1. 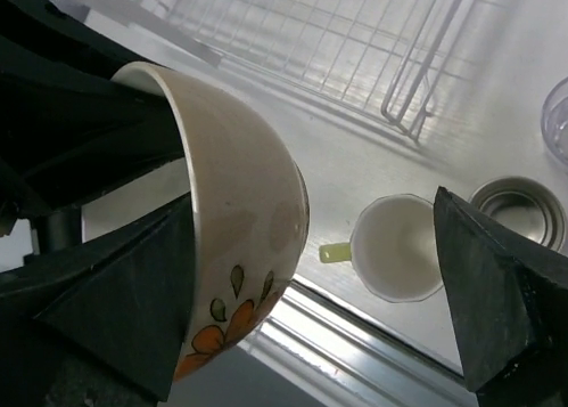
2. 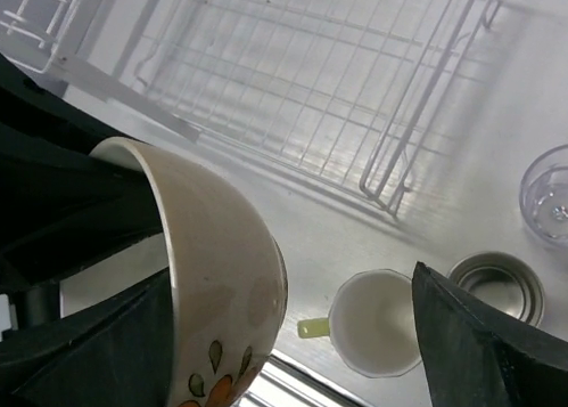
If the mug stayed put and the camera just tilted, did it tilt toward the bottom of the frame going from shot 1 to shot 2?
no
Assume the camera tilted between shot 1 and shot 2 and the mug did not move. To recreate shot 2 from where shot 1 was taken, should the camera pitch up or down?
up
